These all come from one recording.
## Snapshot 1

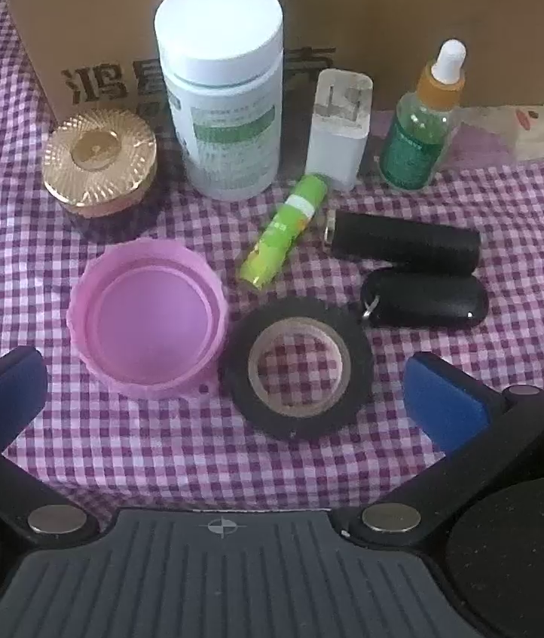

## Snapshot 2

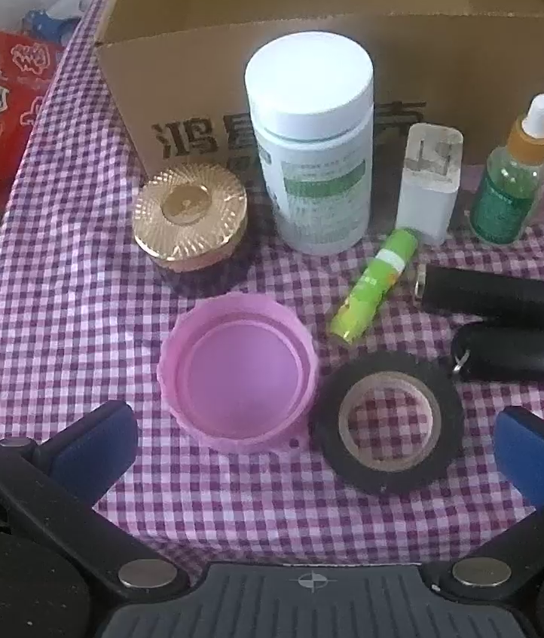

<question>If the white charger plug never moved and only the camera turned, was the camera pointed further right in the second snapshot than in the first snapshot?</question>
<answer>no</answer>
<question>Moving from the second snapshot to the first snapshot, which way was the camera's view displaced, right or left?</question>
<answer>right</answer>
